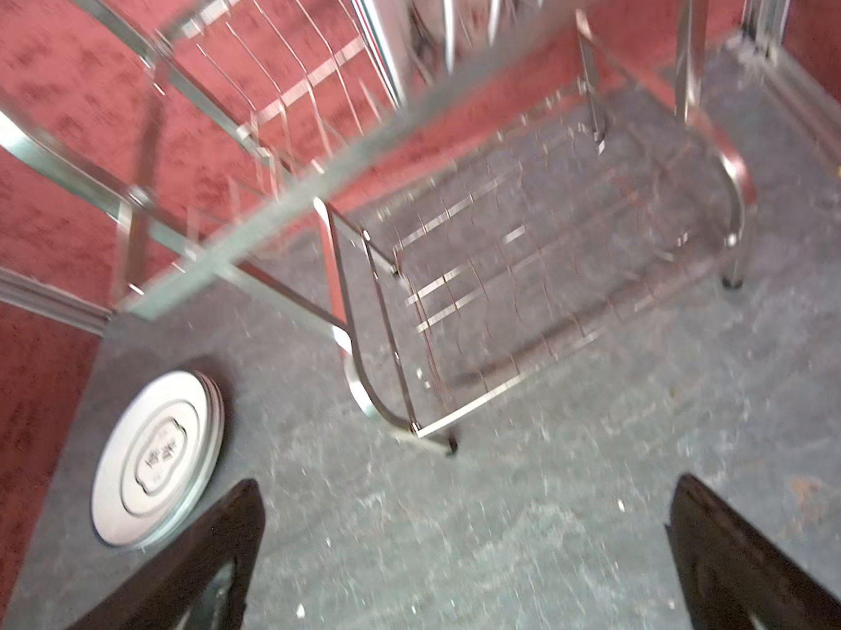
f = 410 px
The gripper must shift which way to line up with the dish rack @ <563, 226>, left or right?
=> For the dish rack @ <563, 226>, it's right.
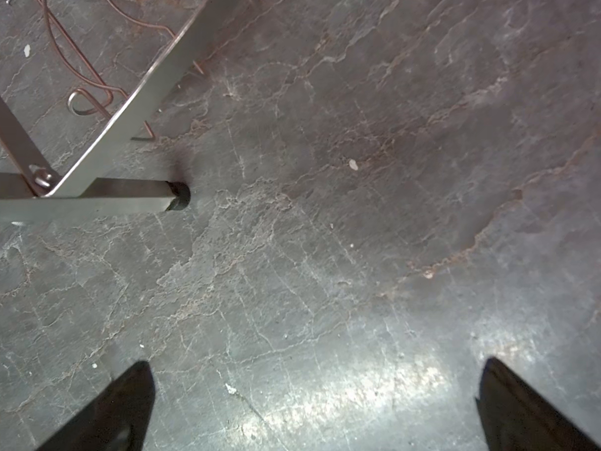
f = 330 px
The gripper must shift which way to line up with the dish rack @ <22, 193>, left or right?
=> For the dish rack @ <22, 193>, it's left.
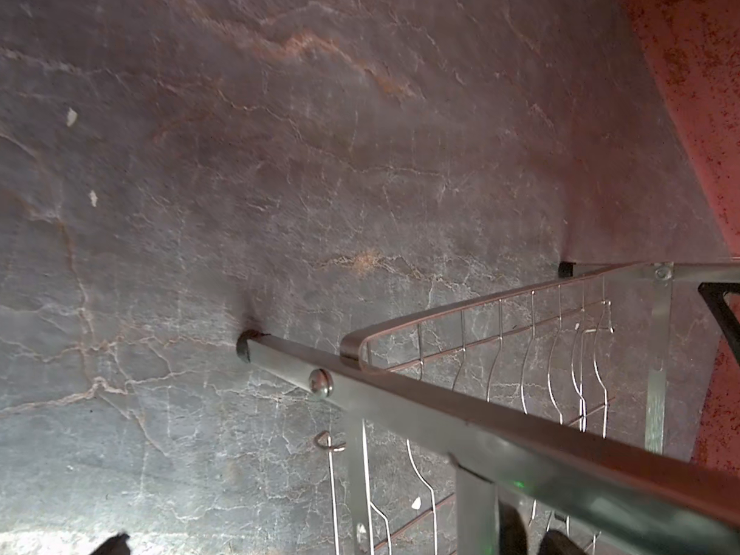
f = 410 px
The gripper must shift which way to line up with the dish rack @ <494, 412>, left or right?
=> For the dish rack @ <494, 412>, it's right.
